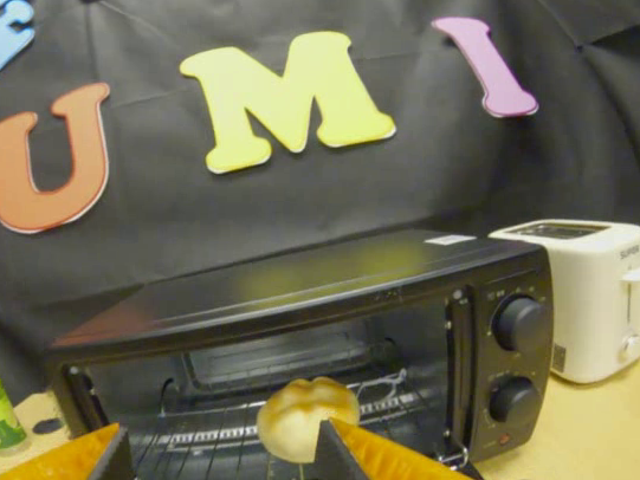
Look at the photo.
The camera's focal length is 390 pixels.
Does the photo show a black boxy toaster oven? Reply YES or NO.
YES
closer one? the spot at (496, 342) / the spot at (286, 72)
spot at (496, 342)
Next: the spot at (476, 251) or the spot at (431, 25), which is closer to the camera?
spot at (476, 251)
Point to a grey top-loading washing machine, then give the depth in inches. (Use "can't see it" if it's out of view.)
can't see it
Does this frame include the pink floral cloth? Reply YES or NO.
NO
